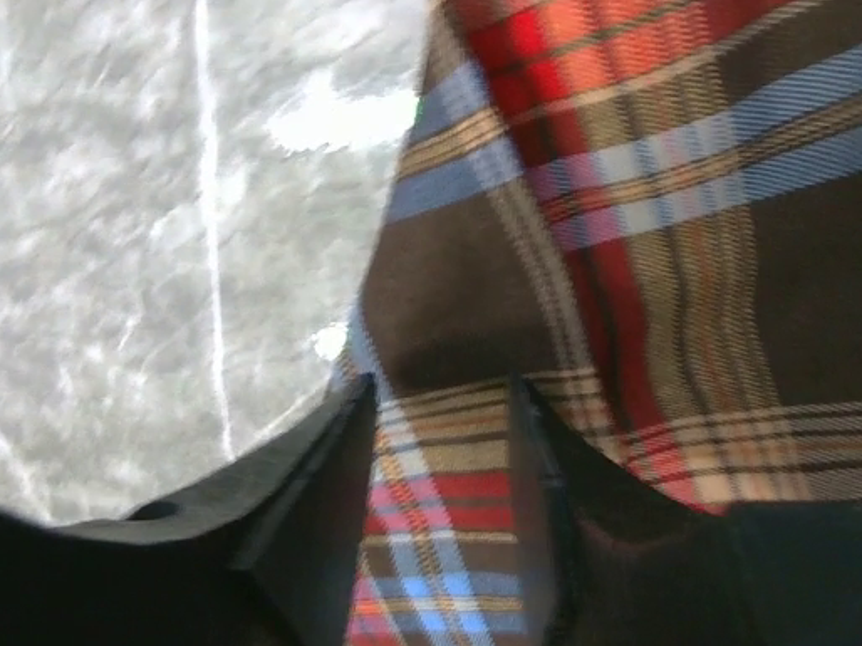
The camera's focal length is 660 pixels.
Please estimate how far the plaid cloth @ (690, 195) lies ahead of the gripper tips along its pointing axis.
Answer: 1.6 cm
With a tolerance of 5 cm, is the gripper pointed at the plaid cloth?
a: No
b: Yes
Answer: a: No
